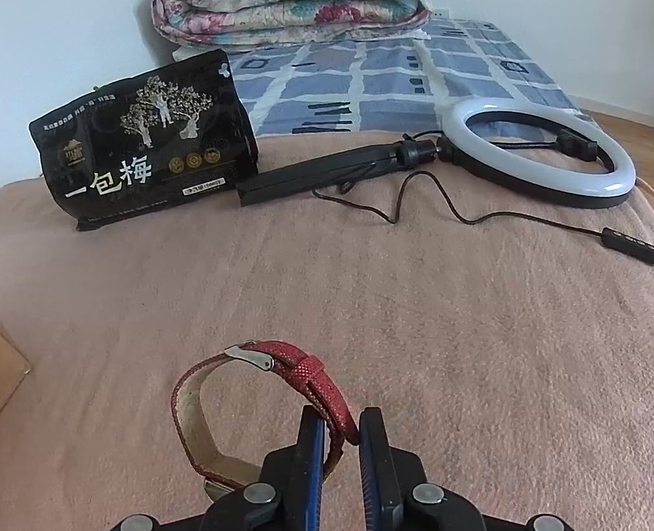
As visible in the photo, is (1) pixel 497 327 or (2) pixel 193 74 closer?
(1) pixel 497 327

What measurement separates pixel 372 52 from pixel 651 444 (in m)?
0.881

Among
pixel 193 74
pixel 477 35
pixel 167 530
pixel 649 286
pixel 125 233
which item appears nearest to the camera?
pixel 167 530

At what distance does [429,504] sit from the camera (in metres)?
0.070

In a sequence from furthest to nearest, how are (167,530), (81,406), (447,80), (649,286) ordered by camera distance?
(447,80)
(649,286)
(81,406)
(167,530)

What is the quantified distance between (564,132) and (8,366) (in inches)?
26.46

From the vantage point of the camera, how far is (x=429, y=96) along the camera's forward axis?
0.597 meters

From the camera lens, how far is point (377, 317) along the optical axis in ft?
0.906

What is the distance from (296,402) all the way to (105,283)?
0.228 m

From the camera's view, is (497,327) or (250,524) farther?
(497,327)

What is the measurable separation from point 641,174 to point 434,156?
1055 mm

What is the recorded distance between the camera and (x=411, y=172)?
0.405 metres

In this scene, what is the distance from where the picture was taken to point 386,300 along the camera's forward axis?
286 mm

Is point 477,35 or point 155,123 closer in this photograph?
point 155,123

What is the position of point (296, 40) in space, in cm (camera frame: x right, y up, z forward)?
(-8.2, 59.6, 92.1)

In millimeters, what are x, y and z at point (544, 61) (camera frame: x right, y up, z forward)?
(822, 817, 1218)

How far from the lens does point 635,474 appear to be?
0.164m

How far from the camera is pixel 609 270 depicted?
0.283m

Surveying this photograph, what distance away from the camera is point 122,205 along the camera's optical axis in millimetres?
397

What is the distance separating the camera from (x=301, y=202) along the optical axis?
1.259 feet

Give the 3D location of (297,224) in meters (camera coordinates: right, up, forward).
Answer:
(-0.027, 0.037, 0.359)

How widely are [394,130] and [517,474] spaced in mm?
432

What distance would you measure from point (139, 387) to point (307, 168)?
0.250 meters
